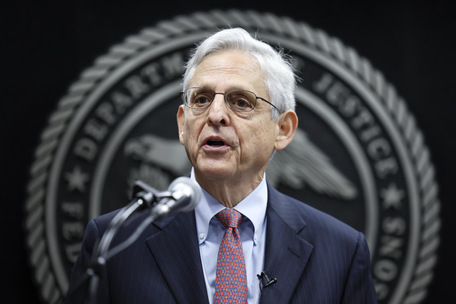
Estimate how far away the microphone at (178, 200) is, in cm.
357.5
